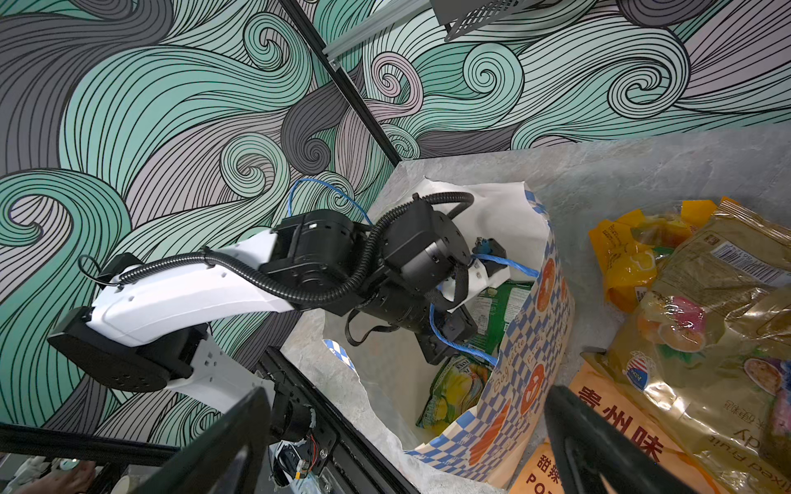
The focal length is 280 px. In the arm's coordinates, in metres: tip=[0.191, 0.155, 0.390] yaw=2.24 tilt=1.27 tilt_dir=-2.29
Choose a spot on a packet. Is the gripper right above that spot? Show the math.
Packet: at (698, 350)
Spot straight below the gripper: (562, 488)
Offset right in the picture ~ 0.180 m
Offset up in the picture ~ 0.094 m
Picture right, in the arm's axes = (cos(yaw), sin(yaw)) = (cos(2.24), sin(2.24)) = (-0.620, 0.784)
Picture up, in the arm's axes = (-sin(yaw), cos(yaw)) = (-0.784, -0.620)
Move = offset right * picture right + offset up * picture up = 0.180 * (-0.620, 0.784) + 0.094 * (-0.784, -0.620) = (-0.185, 0.083) m
New position = tip + move = (0.191, 0.155) + (-0.185, 0.083) = (0.006, 0.238) m
Length of the move = sqrt((-0.185)**2 + 0.083**2) = 0.203 m
Lined up (within 0.02 m)? 0.203 >= 0.02, so no
